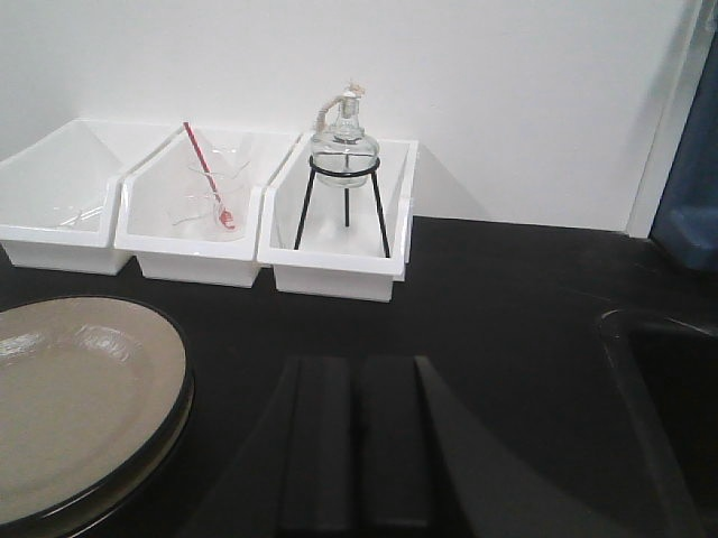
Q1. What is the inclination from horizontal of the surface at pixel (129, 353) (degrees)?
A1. roughly 25 deg

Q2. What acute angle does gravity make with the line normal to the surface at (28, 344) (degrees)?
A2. roughly 30 deg

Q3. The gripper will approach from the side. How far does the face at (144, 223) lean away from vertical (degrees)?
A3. roughly 18 deg

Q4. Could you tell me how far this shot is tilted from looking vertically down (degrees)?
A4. roughly 56 deg

